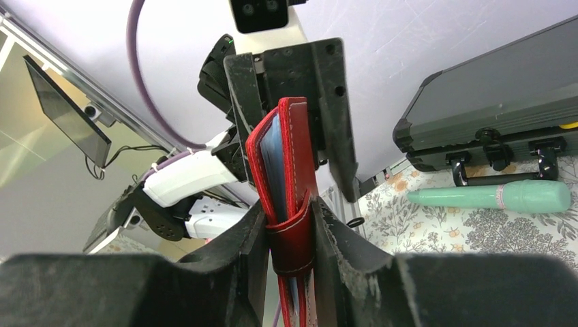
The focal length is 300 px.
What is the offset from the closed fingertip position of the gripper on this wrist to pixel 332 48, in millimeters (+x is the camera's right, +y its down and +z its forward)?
(31, -104, 63)

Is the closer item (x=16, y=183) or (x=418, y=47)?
(x=418, y=47)

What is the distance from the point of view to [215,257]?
7.4 centimetres

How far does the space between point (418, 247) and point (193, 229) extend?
380mm

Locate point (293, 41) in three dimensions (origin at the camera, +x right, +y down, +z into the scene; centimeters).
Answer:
(0.1, -9.8, 22.9)

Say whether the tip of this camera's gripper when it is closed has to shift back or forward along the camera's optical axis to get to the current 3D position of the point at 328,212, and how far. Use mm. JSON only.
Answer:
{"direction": "back", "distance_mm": 31}

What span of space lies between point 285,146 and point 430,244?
1.450 ft

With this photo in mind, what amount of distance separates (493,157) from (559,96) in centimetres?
12.1

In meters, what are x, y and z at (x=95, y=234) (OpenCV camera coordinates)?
(-0.532, 0.182, 0.789)

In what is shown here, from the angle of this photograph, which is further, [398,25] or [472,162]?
[398,25]

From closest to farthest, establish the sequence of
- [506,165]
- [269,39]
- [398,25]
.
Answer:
[269,39] < [506,165] < [398,25]

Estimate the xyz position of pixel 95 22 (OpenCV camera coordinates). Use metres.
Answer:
(-0.419, -0.309, 0.621)

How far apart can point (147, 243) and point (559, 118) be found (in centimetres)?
240.2

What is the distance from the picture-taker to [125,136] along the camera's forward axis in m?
0.750

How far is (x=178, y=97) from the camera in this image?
0.704 meters

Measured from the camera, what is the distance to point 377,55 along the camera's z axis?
2.071ft

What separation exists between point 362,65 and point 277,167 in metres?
0.589

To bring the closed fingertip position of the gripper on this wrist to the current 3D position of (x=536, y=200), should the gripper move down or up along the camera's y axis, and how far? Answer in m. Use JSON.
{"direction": "down", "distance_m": 0.024}

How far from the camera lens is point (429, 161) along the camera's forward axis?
54.7cm

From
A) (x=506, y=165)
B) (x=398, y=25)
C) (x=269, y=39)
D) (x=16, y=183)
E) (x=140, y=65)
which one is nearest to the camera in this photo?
(x=269, y=39)

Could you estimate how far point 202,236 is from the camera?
0.510 metres

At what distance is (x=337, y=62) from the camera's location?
8.30 inches

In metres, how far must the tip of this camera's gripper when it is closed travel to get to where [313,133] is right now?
0.097

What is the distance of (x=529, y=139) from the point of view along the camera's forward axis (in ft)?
1.328

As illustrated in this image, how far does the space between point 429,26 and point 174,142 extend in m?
0.644

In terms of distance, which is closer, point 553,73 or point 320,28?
point 553,73

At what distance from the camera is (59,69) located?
662mm
